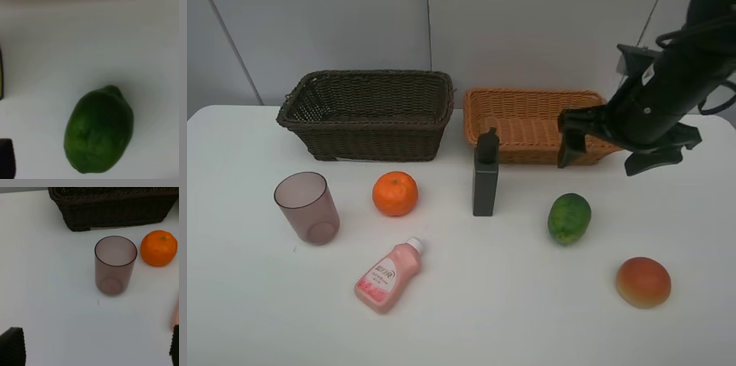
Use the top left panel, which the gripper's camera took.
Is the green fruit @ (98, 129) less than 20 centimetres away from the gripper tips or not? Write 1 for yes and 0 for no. 1
